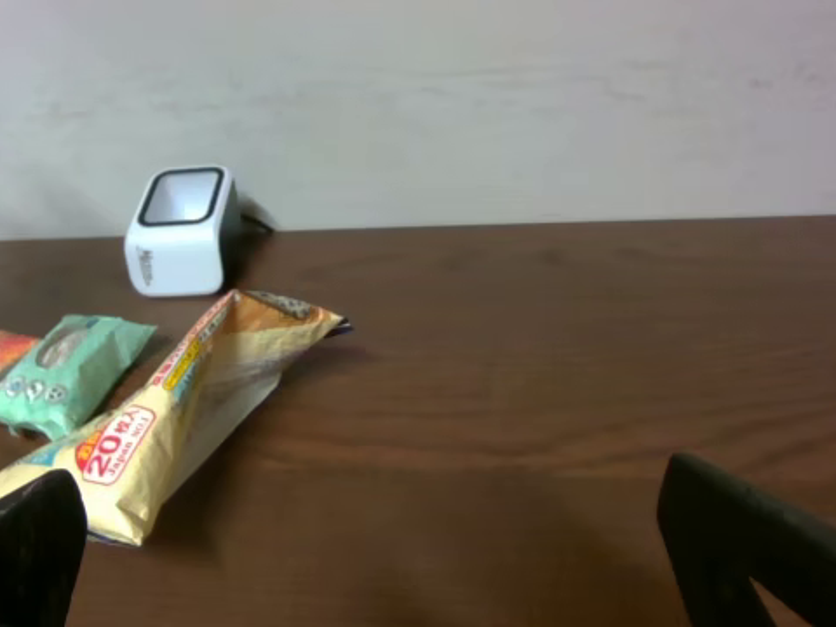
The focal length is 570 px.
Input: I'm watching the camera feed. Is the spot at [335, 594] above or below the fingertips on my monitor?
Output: below
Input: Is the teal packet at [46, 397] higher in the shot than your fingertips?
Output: yes
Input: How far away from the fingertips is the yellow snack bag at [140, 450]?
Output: approx. 18.3 cm
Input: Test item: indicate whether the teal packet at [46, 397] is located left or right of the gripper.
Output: left
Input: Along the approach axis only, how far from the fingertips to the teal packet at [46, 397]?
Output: approx. 22.7 cm
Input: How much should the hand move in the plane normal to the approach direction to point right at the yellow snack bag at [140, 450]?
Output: 9.8 cm left and 8.8 cm down
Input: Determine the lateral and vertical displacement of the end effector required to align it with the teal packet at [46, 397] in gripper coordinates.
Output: 20.0 cm left and 12.7 cm down
